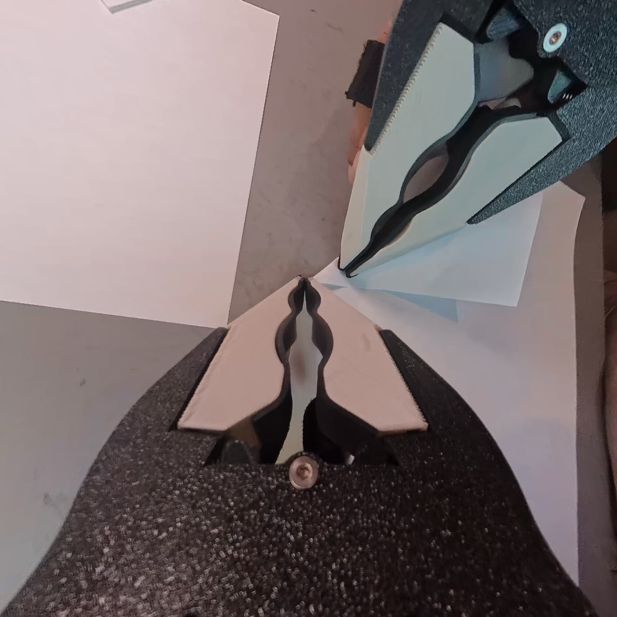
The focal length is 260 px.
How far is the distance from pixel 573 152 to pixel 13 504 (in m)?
0.27

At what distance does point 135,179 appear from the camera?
0.14 meters

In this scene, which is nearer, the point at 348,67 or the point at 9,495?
the point at 9,495

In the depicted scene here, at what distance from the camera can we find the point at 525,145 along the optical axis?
0.10 metres

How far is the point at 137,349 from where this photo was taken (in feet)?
0.42

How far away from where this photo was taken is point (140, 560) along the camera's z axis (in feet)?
0.14

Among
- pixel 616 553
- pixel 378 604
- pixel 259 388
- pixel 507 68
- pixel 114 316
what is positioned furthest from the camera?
pixel 616 553

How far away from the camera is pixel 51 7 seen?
0.14 meters

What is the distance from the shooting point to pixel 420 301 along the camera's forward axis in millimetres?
172

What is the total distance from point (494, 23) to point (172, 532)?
155 mm

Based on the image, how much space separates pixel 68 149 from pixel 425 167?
215 mm

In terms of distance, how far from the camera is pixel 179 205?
14.4cm

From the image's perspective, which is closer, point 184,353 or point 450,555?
point 450,555

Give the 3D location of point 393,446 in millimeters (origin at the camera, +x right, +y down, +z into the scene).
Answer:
(20, 32, 61)

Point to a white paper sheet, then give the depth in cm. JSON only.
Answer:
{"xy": [500, 367], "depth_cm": 18.0}

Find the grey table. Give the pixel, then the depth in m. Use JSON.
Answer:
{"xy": [293, 167], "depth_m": 0.164}

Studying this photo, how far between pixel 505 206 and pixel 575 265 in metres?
0.16

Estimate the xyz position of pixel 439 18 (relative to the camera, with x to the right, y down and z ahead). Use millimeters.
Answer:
(41, -92, 82)

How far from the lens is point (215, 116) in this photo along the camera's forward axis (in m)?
0.16
